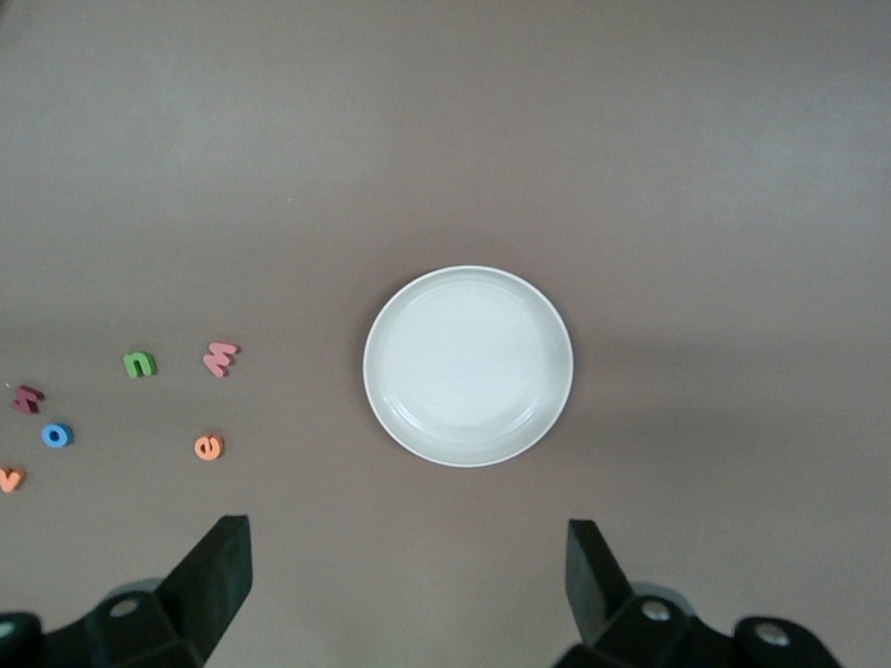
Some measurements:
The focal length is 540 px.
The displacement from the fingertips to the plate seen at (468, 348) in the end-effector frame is 0.033 m right, 0.005 m up and 0.365 m forward.
